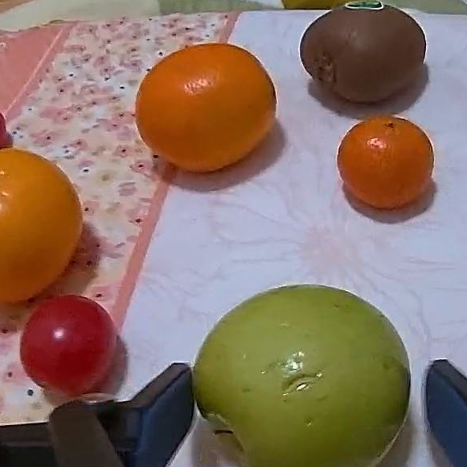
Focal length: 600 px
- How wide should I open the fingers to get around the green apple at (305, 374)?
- 4.9 centimeters.
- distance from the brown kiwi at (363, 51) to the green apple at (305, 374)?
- 16.8 centimeters.
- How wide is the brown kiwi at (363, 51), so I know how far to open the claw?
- 5.2 centimeters.
